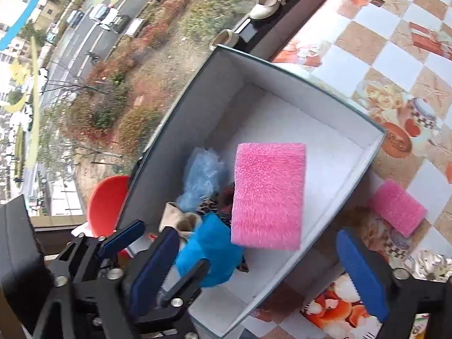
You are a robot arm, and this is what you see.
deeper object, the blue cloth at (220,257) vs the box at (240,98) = the box
